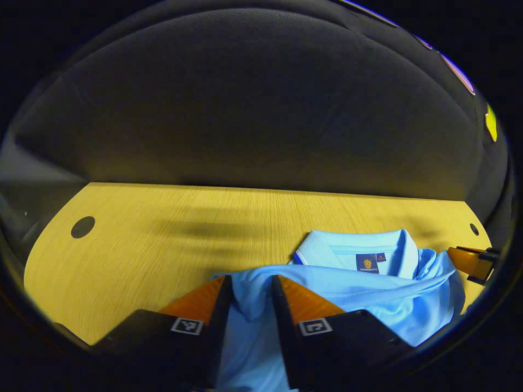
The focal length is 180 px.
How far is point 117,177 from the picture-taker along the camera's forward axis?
0.747 ft

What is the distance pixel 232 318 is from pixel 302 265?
0.079m

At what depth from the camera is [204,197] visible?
0.228 metres

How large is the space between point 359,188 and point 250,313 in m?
0.237

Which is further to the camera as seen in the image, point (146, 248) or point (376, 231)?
point (376, 231)

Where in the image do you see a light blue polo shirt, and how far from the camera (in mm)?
(374, 296), 103 mm

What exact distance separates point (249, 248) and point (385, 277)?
0.147 meters

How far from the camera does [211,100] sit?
13.6 centimetres

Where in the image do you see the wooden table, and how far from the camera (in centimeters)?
(150, 245), 15.4 centimeters

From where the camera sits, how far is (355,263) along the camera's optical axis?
0.513 feet

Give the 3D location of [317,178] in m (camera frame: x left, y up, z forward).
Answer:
(-0.076, 0.027, 0.224)

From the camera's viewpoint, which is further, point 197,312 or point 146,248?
point 146,248

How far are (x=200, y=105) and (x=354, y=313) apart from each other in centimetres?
21.4

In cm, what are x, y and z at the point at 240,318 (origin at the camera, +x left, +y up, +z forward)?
(1.5, -11.1, 10.5)

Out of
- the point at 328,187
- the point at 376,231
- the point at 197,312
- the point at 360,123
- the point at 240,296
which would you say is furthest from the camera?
the point at 328,187

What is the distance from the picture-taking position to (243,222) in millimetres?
194

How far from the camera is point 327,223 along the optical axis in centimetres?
20.0

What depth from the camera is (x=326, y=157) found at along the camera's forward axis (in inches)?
7.63

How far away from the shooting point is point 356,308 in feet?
0.321
